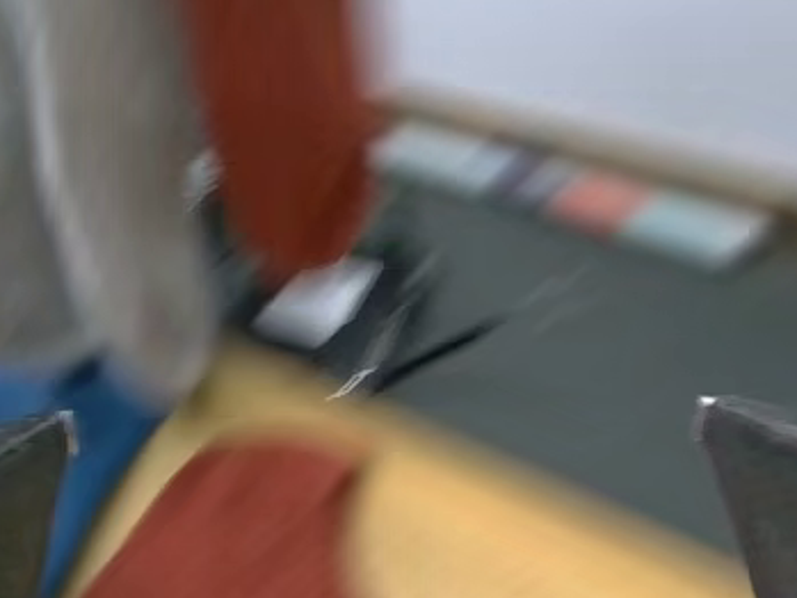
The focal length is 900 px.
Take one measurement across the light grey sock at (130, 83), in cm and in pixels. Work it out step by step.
Actual span ~ 4.3 cm
Edges: (33, 108), (185, 70)
Span in the image = sqrt((185 - 33)**2 + (108 - 70)**2) = 157 px
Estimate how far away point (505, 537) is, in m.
0.244
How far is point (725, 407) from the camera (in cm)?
10.1
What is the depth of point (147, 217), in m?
0.265
